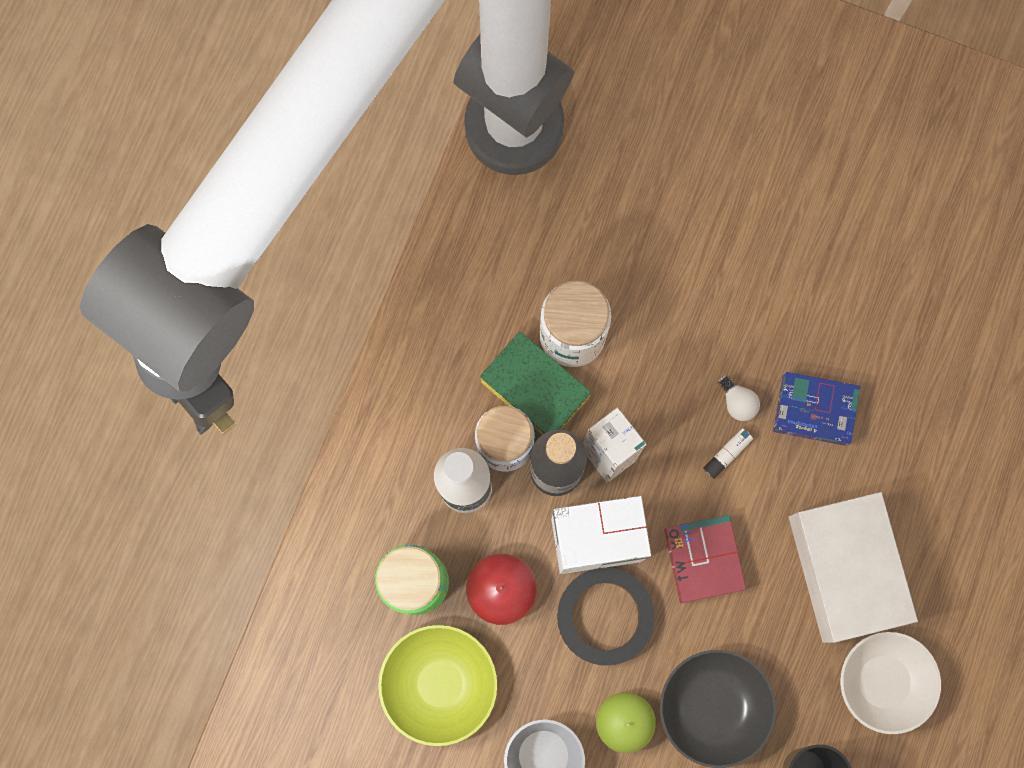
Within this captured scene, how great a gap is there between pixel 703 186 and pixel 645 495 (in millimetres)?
376

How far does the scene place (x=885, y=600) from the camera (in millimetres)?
1754

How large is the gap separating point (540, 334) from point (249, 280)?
2.995 ft

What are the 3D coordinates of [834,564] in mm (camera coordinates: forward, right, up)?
(1760, 356, -199)

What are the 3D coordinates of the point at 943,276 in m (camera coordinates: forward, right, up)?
(1.880, 0.509, 0.127)

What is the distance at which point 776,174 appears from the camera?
74.82 inches

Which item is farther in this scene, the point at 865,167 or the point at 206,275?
the point at 865,167

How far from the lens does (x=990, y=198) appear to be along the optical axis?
1894 millimetres

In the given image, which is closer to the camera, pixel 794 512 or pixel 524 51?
pixel 524 51

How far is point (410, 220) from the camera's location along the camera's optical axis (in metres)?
2.627

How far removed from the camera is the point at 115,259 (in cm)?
119.6

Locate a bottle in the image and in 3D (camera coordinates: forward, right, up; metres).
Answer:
[557,462], at (1.624, 0.046, -0.080)

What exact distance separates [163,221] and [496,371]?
1010mm

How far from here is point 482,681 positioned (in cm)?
179.2

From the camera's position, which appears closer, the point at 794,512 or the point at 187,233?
the point at 187,233

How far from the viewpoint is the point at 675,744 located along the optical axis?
1.758m

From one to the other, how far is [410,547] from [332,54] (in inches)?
25.70

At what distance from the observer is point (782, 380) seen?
1854 millimetres
